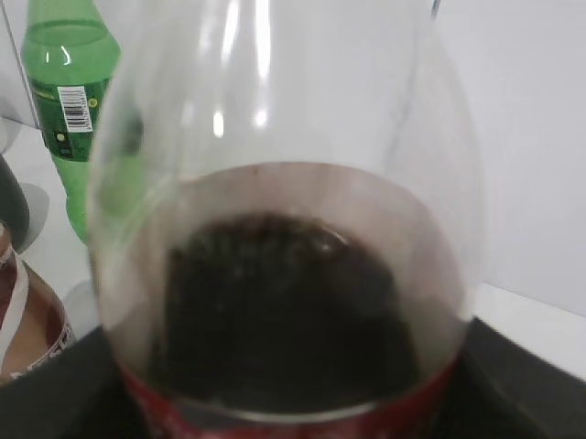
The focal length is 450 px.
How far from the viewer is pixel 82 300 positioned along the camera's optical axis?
319 millimetres

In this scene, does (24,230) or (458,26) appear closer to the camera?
(458,26)

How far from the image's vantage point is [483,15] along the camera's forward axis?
0.266m

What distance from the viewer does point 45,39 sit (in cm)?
27.3

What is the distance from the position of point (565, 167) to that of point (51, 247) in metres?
0.376

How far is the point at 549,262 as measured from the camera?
31.8 centimetres

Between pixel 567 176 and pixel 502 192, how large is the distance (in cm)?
4.0

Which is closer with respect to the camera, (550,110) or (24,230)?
(550,110)

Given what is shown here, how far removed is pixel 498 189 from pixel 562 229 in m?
0.048

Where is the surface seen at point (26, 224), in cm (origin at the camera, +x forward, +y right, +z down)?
(36.6, -21.7, 1.8)

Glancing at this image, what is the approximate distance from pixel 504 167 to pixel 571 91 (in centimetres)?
6.2

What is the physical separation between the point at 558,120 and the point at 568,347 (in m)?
0.148

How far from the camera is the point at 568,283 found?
1.045 feet

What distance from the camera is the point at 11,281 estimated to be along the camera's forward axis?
201 mm

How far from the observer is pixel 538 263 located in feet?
1.059

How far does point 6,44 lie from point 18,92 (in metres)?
0.052

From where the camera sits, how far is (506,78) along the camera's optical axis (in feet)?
0.907

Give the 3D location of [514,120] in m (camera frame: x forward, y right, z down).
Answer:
(0.286, 0.138, -0.052)

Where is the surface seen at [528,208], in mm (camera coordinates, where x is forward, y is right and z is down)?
(309, 159, 4)

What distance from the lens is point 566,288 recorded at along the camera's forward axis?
32.0 cm
